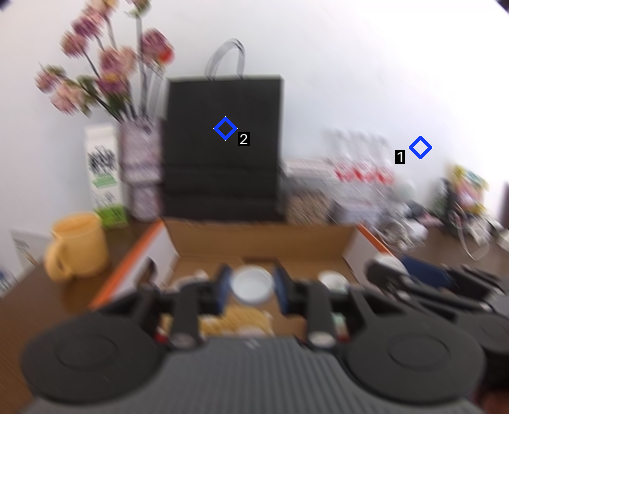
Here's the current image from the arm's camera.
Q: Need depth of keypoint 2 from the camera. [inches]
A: 18.4 inches
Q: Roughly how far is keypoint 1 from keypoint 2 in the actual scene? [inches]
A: 22.4 inches
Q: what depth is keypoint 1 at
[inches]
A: 22.2 inches
